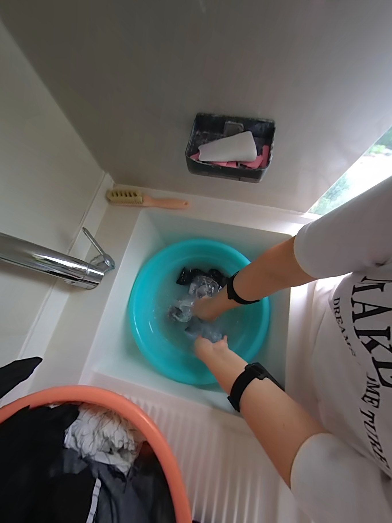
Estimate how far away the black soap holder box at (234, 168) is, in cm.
28.5
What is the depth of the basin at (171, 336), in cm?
53.4
